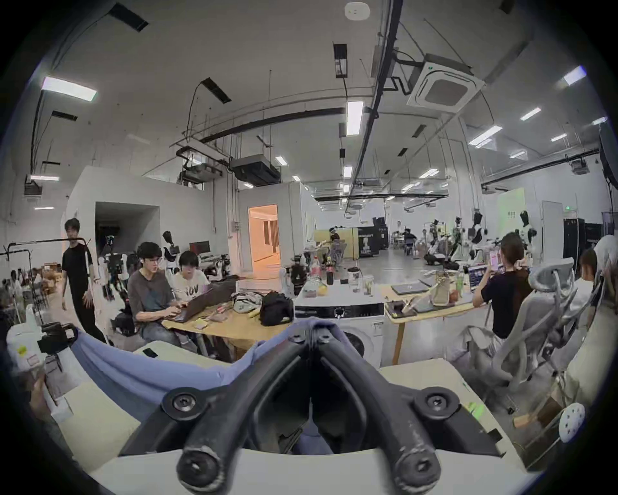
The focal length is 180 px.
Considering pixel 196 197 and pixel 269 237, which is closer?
pixel 196 197

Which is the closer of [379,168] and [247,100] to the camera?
[247,100]

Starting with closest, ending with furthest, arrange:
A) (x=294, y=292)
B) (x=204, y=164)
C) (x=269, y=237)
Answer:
(x=294, y=292), (x=204, y=164), (x=269, y=237)

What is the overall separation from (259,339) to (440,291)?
3.872 ft

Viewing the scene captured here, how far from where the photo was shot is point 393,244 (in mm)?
7518

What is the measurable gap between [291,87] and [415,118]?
14.169 feet

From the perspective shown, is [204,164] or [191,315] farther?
[204,164]

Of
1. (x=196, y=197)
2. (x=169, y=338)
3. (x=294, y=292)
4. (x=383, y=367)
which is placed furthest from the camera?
(x=196, y=197)

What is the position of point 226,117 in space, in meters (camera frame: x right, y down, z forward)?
(-2.492, -3.937, 4.279)

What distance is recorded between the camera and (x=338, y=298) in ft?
3.88

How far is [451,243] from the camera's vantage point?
428.7 cm

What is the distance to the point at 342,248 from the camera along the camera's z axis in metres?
5.66

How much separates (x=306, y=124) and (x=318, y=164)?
2.35 meters

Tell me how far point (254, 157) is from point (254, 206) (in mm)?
1914

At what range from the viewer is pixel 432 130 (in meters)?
5.02

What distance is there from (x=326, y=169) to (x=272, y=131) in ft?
10.00

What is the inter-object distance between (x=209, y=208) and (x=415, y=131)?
324.69 inches

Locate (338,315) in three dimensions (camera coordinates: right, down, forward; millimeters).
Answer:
(186, 418, 1082)

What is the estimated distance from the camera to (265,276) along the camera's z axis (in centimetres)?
537.4

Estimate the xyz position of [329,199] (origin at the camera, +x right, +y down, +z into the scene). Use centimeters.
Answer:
(88.7, -209.3, 771.0)

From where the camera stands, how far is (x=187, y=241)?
4628mm

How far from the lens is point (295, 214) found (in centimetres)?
603.1

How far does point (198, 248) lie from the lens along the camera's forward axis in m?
4.77
